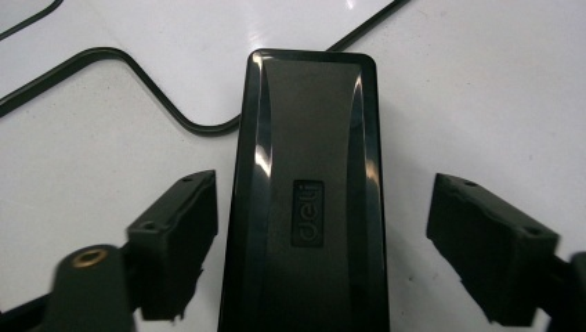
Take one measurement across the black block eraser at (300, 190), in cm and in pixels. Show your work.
Actual size: about 4.7 cm
Endpoints: (234, 190), (382, 190)
Size in the image = 382 - 234 = 148 px
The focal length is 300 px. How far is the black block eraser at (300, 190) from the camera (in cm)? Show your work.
Depth = focal length * actual size / size in the image = 300 * 4.7 / 148 = 9.5 cm
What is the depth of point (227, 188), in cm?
12.7
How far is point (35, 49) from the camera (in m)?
0.153
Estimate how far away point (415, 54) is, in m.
0.150
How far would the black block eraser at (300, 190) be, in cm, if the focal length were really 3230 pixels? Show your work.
Depth = focal length * actual size / size in the image = 3230 * 4.7 / 148 = 102.6 cm
